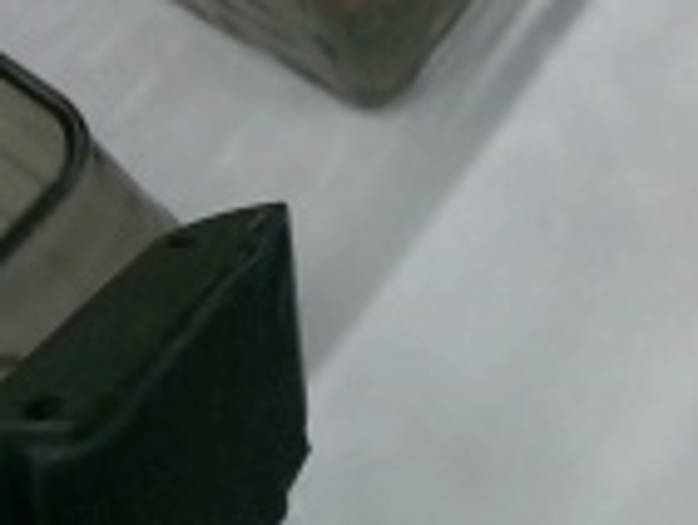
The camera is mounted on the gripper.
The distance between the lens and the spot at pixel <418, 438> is 22 cm.
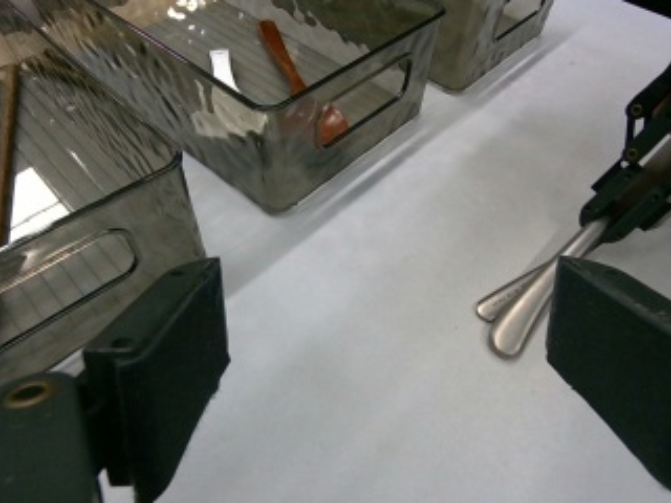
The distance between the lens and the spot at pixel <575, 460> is 19 cm.
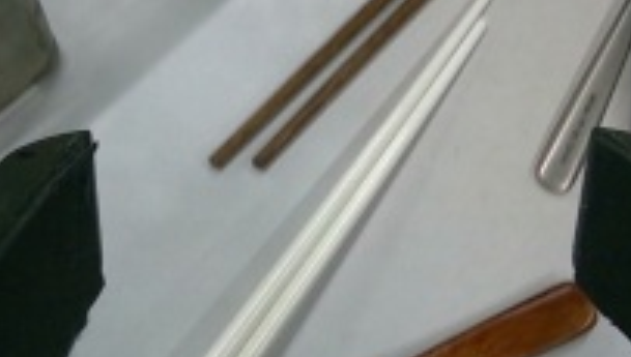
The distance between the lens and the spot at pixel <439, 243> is 21 cm.
